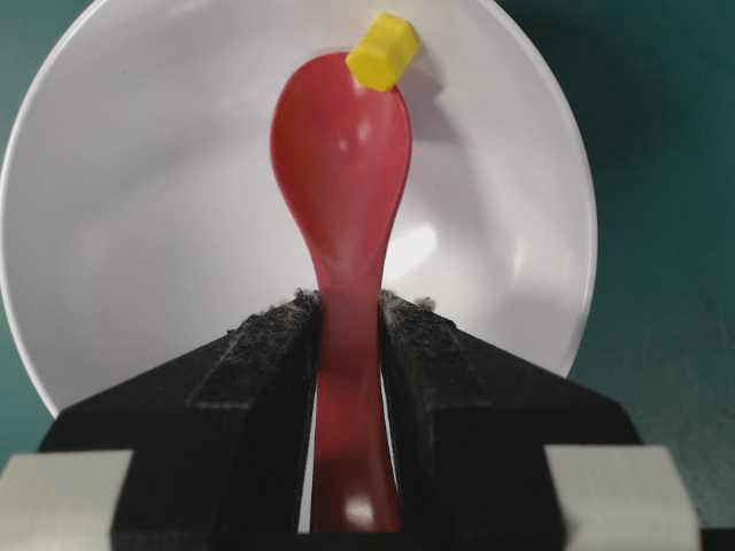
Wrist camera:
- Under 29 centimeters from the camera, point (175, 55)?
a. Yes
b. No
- a
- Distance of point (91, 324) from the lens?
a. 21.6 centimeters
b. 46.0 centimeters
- a
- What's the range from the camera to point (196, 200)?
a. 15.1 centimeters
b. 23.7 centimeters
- b
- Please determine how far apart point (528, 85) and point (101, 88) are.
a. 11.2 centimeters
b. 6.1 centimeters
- a
